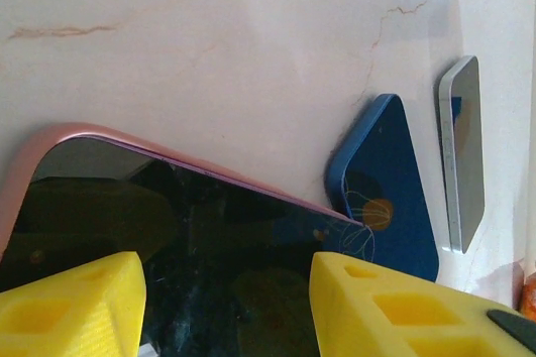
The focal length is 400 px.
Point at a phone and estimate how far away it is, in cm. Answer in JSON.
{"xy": [459, 88], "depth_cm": 27.9}
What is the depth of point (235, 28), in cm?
13.6
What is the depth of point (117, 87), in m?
0.11
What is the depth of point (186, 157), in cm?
12.0
